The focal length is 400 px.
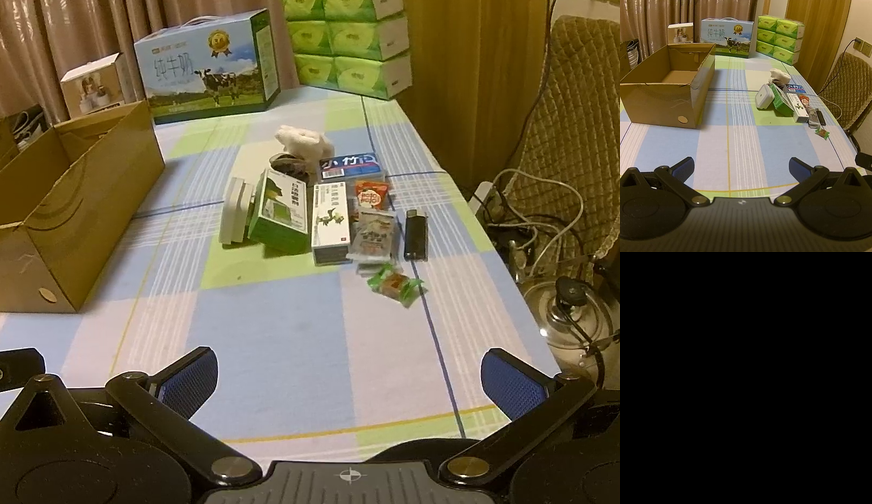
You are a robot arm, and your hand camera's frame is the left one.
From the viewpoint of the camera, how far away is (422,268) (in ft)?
1.294

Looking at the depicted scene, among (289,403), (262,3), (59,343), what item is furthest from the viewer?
(262,3)

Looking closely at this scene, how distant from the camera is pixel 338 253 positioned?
1.344 feet

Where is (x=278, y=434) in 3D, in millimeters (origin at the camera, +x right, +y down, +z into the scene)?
(-26, 136, 281)

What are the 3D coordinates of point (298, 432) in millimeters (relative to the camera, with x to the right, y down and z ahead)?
(-10, 134, 280)

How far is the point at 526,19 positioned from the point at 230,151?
800mm

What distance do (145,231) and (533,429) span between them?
1.781ft

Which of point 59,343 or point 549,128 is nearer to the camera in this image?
point 59,343

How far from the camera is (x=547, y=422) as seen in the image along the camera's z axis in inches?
2.47

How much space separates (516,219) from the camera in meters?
0.903

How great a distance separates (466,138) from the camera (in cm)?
100.1

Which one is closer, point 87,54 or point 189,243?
point 189,243

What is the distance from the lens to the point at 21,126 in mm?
1367

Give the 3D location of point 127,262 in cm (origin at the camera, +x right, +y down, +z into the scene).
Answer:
(-23.3, 1.3, 47.9)

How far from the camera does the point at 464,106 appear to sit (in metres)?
0.940

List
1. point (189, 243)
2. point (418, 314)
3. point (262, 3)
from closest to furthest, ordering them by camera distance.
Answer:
point (418, 314)
point (189, 243)
point (262, 3)

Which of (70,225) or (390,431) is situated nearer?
(390,431)

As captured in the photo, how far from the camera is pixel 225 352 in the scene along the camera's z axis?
13.75 inches

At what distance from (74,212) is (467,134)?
3.080 feet

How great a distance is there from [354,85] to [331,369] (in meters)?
0.648

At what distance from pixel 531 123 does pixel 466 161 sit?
22.4cm

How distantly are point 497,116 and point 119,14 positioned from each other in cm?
151.4

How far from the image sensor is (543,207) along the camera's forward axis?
898 mm
